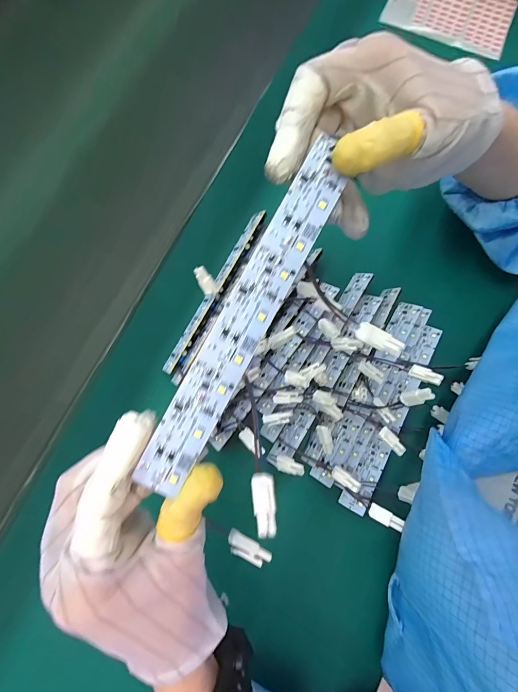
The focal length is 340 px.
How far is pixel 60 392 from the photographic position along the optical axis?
1.540ft

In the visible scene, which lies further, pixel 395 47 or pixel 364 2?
pixel 364 2

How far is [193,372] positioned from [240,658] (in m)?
0.20

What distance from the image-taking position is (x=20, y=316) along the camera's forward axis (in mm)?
485

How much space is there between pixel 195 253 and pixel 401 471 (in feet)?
1.33

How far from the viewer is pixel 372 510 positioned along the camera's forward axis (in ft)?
0.91

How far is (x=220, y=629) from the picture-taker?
18.8cm

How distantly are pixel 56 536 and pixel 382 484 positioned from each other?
10.12 inches

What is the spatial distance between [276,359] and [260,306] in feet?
0.55

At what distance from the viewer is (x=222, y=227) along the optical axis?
531 millimetres

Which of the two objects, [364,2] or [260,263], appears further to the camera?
[364,2]

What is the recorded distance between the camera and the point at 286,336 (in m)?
0.29

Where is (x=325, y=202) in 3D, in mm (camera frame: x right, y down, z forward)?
(33, -72, 173)

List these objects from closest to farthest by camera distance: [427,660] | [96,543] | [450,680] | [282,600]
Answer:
[96,543], [450,680], [427,660], [282,600]

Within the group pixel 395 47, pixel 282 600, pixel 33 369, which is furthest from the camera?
pixel 33 369

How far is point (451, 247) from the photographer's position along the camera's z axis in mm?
360

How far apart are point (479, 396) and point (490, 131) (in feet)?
0.55

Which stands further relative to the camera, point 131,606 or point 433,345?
point 433,345

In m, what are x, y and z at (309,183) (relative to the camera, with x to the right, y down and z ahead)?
(0.026, -0.082, 0.173)

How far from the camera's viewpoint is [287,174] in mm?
172

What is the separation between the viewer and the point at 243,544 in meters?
0.19

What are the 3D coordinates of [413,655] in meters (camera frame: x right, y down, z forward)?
(0.106, 0.213, 0.237)

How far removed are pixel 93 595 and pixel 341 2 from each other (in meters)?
0.76
